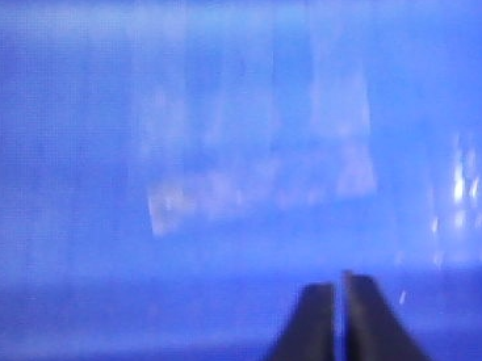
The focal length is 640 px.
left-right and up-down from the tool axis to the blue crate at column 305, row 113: 1 cm left, then 4 cm down
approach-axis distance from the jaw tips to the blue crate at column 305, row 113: 25 cm
